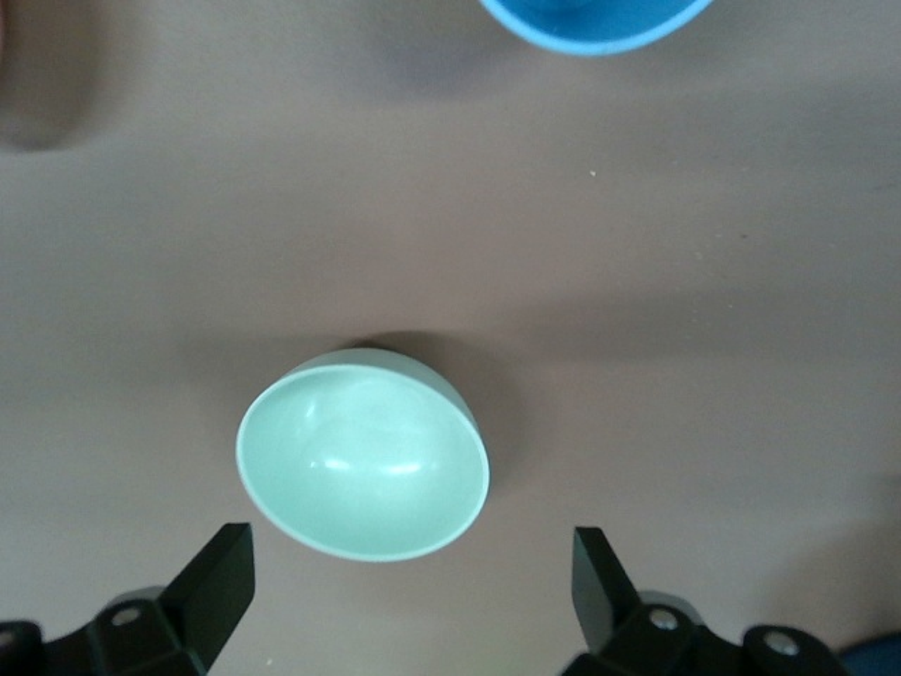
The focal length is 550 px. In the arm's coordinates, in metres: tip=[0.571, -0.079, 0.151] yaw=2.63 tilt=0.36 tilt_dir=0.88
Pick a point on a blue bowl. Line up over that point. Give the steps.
Blue bowl: pixel (601, 34)
Where the gripper would land: (448, 320)
Error right in the picture ≈ 0.053 m
Error up in the picture ≈ 0.134 m
Picture right, in the arm's axes = (cos(yaw), sin(yaw)) = (cos(2.63), sin(2.63)) = (-0.872, 0.490)
Picture up, in the arm's axes = (-sin(yaw), cos(yaw)) = (-0.490, -0.872)
Move = error right × picture right + error up × picture up = 0.053 × (-0.872, 0.490) + 0.134 × (-0.490, -0.872) = (-0.112, -0.091) m
Goal = tip + move = (0.571, -0.079) + (-0.112, -0.091) = (0.459, -0.170) m
Length of the move = √((-0.112)² + (-0.091)²) = 0.144 m
Lined up to begin with (within 0.02 m)? 0.144 ≥ 0.02, so no
